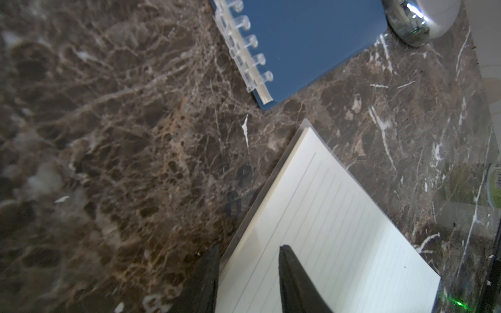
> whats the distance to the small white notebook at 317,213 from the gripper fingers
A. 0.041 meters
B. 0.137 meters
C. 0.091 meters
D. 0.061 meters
D. 0.061 meters
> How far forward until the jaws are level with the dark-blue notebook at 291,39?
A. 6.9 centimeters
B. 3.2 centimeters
A. 6.9 centimeters
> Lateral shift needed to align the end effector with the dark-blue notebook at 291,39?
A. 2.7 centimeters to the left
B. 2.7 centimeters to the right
B. 2.7 centimeters to the right
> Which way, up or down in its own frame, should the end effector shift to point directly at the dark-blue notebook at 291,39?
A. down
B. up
B. up
